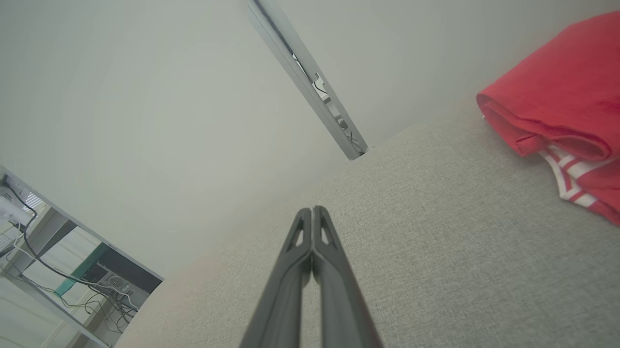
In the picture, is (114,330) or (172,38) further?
(114,330)

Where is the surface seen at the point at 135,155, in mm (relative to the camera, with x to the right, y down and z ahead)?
(-527, -116, 712)

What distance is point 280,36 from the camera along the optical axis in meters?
0.591

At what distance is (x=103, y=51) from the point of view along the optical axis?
1.916 ft

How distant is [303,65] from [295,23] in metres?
0.091

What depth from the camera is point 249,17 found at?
56.1 centimetres

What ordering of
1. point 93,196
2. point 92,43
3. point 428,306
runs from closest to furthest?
point 428,306, point 92,43, point 93,196

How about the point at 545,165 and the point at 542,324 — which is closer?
the point at 542,324

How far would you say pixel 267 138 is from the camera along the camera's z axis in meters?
0.707

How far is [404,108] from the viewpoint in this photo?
2.132ft

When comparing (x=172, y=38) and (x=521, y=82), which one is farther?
(x=172, y=38)

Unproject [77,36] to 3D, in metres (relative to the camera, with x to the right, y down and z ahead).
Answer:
(-0.585, -0.396, 0.563)

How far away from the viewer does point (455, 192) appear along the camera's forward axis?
0.743 ft

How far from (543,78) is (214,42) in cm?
64.6

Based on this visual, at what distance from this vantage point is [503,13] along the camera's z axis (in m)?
0.516

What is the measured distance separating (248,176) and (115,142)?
0.396 meters

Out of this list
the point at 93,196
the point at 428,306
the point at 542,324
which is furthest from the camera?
the point at 93,196

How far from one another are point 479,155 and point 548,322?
166mm

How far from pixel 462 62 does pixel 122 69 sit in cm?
86.2

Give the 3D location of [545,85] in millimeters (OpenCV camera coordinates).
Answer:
(206, -95, 201)

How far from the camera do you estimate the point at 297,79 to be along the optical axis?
62.9cm

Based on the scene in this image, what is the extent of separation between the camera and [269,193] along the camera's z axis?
2.609 feet

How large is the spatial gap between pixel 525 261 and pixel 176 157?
80.7 cm
